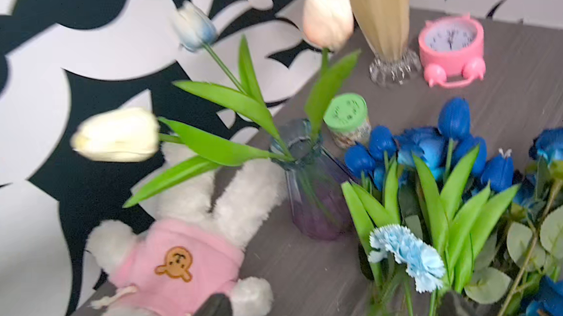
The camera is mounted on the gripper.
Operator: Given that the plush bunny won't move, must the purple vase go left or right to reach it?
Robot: Left
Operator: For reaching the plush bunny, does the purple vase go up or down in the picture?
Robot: Down
